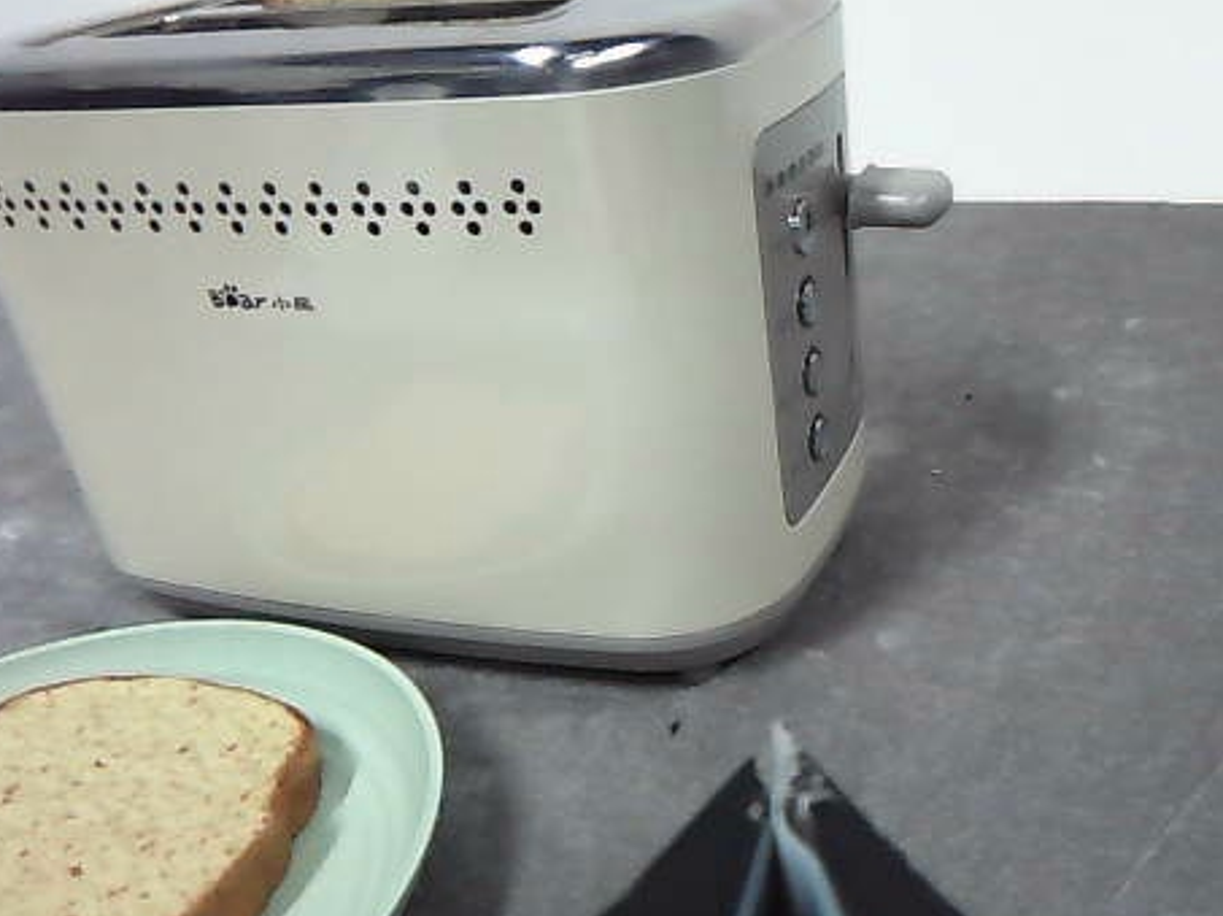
Prompt: Is a small leftward camera yaw a good way to centre the plate at x=360, y=852?
(A) no (B) yes
Response: (B)

Prompt: Is the plate at x=360, y=852 neither right of the centre nor in the exact middle of the photo?
(A) yes (B) no
Response: (A)

